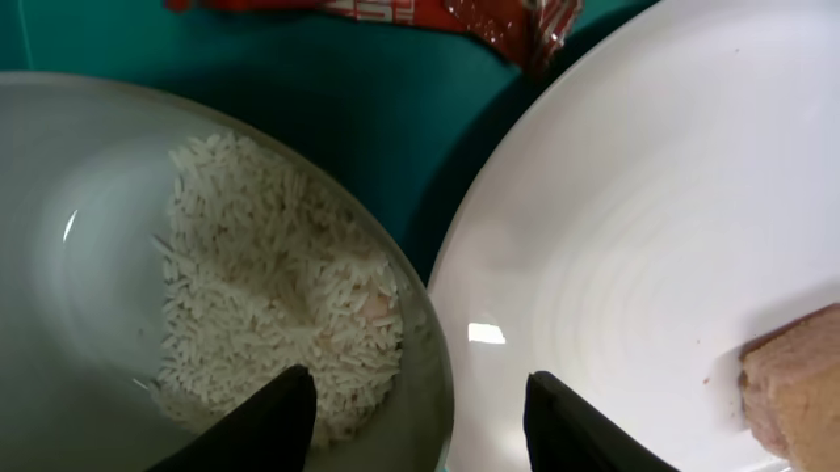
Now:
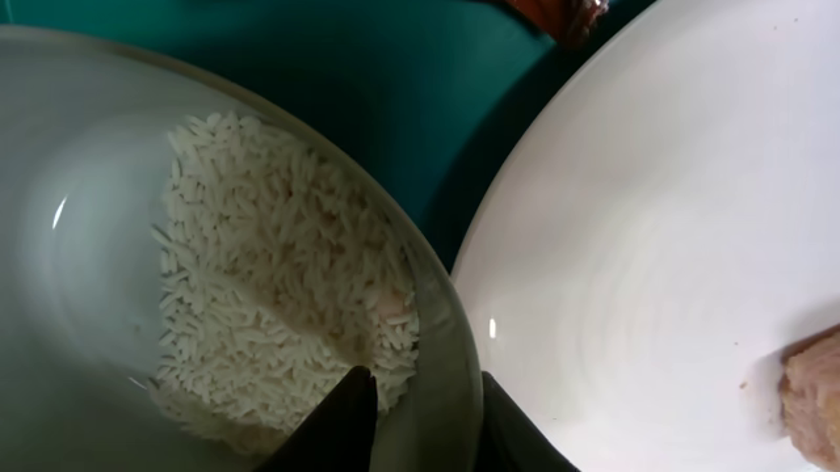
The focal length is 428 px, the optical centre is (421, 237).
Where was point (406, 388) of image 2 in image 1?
[391, 385]
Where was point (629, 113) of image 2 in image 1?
[591, 132]
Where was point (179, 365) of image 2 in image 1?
[179, 366]
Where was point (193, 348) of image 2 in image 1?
[193, 350]
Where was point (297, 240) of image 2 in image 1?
[289, 249]
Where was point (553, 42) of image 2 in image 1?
[519, 70]
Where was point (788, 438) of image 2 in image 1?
[749, 430]
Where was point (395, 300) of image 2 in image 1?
[380, 304]
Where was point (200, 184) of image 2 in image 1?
[200, 198]
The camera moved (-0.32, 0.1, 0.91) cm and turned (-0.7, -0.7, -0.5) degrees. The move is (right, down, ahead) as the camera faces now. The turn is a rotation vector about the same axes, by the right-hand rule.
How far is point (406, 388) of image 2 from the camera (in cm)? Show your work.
Match in image 1: (391, 385)
Lens distortion: small
Corrected for the turn = (391, 385) rotated by (0.7, 0.7, 0.5) degrees = (395, 379)
Parallax in x = 395 − 406 = -11 px
Pixels from centre = 395 − 421 = -26 px
Depth = (focal length × move right − pixels from centre × move ahead) / parallax = (428 × (-0.32) − (-26) × 0.91) / (-11) = (-136.96 − (-23.66)) / (-11) = -113.3 / (-11) = 10.3 cm
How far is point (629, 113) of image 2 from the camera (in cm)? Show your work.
Match in image 1: (591, 132)
Lens distortion: small
Corrected for the turn = (591, 132) rotated by (0.7, 0.7, 0.5) degrees = (599, 127)
Parallax in x = 599 − 629 = -30 px
Pixels from centre = 599 − 421 = 178 px
Depth = (focal length × move right − pixels from centre × move ahead) / parallax = (428 × (-0.32) − 178 × 0.91) / (-30) = (-136.96 − 161.98) / (-30) = -298.94 / (-30) = 10.0 cm
